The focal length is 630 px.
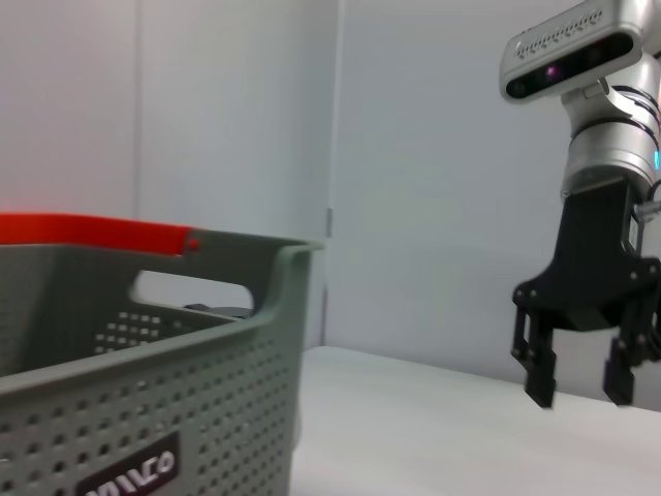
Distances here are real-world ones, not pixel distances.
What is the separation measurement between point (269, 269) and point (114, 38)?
27.0 cm

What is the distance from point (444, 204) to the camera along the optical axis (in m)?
0.87

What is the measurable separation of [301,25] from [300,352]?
0.55 metres

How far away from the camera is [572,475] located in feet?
1.81

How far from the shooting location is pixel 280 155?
2.638 ft

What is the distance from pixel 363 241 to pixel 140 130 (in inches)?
16.51

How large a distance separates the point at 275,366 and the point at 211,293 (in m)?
0.39

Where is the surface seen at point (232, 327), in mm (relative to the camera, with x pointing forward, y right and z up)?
(305, -44, -36)

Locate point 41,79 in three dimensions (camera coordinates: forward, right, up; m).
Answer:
(0.492, -0.219, 0.134)

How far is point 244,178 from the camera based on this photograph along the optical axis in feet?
2.43

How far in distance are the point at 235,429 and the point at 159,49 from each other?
402mm

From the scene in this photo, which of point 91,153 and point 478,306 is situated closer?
point 91,153

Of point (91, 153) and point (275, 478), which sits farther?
point (91, 153)

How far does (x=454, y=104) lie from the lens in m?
0.86

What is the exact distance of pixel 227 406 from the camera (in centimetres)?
31.8

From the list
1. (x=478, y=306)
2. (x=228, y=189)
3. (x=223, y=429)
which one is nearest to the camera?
(x=223, y=429)

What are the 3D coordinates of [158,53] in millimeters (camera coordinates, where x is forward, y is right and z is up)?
(595, -155, 187)

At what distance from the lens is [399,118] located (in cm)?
88.9

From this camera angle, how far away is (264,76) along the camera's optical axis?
75.2cm

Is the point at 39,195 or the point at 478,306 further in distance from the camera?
the point at 478,306

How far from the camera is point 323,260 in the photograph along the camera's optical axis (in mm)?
948

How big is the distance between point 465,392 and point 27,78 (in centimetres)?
57.8

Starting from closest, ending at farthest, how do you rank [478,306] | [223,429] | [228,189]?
[223,429] → [228,189] → [478,306]
